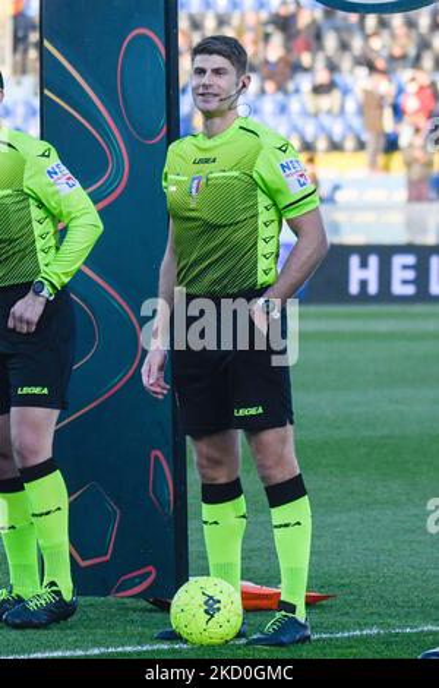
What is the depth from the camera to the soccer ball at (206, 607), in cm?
988.3
